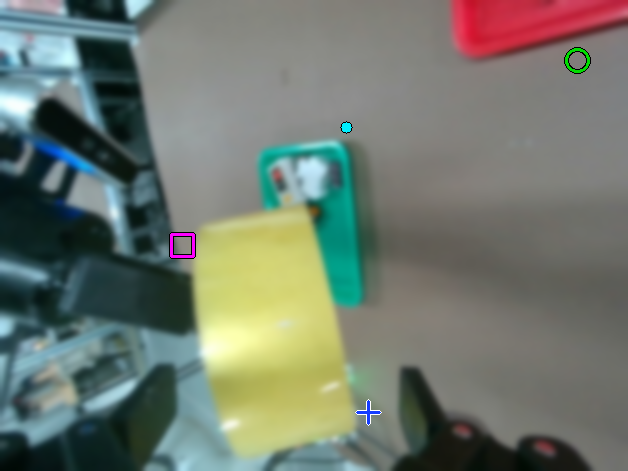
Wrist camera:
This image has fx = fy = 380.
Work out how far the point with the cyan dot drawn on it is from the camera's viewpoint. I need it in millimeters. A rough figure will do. 711mm
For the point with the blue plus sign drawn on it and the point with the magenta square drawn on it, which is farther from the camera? the point with the magenta square drawn on it
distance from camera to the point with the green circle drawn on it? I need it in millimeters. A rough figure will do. 448mm
